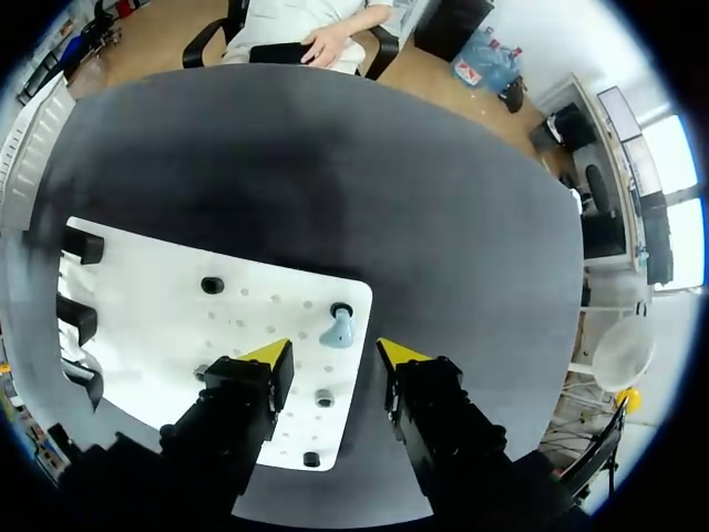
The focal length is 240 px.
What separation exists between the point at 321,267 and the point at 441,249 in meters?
0.093

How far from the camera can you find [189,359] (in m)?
0.124

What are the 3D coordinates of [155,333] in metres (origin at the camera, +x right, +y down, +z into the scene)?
(-0.130, 0.052, 0.120)

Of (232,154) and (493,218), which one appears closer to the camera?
(232,154)

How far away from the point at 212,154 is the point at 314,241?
0.343 feet

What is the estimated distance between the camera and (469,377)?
16.7 cm

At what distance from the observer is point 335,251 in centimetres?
15.5

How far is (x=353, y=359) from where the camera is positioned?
144 mm

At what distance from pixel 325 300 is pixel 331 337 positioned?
32 millimetres

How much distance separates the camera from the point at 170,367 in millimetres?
119

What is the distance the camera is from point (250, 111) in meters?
0.154

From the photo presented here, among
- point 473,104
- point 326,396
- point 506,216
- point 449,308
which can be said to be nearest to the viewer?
point 326,396

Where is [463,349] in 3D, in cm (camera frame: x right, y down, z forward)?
(10.2, 7.6, 16.7)

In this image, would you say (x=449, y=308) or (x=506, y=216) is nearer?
(x=449, y=308)

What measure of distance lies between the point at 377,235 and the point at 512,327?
169mm

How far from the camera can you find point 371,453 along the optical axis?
0.145m

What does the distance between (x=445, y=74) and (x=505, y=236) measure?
175.2 cm

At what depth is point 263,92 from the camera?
6.18 inches

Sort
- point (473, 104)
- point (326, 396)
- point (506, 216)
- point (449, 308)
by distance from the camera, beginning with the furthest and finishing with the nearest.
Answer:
point (473, 104), point (506, 216), point (449, 308), point (326, 396)

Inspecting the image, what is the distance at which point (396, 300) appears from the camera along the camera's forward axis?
160 mm

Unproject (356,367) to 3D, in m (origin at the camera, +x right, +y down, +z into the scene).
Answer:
(0.010, 0.072, 0.144)

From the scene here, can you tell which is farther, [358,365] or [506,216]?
[506,216]

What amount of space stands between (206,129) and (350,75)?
139mm
